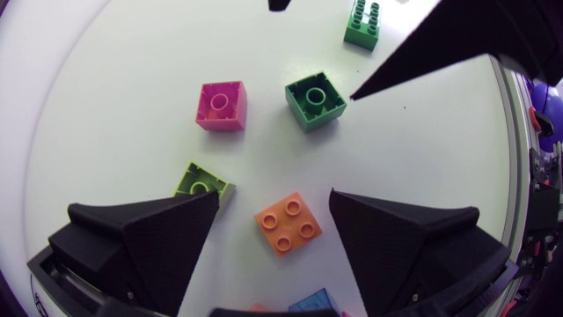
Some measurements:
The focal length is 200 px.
<question>distance the small light-green brick at (203, 184) and the small orange brick at (288, 223)
Measure in m.</question>
<answer>That's roughly 0.058 m.</answer>
<question>The small orange brick at (288, 223): how wide? Measure in m.</question>
<answer>It's about 0.031 m across.</answer>
<question>distance camera the small dark-green brick at (316, 99)
Measure in m.</question>
<answer>Close to 0.139 m.</answer>
<question>Guess how far the small light-green brick at (203, 184) is from the lens. Measure in m.</question>
<answer>The small light-green brick at (203, 184) sits about 0.121 m away.</answer>
